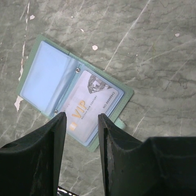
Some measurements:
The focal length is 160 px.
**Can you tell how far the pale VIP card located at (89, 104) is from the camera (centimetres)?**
approximately 21.6 cm

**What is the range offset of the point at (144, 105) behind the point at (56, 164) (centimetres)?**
approximately 9.5 cm

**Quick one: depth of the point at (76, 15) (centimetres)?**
approximately 21.5 cm

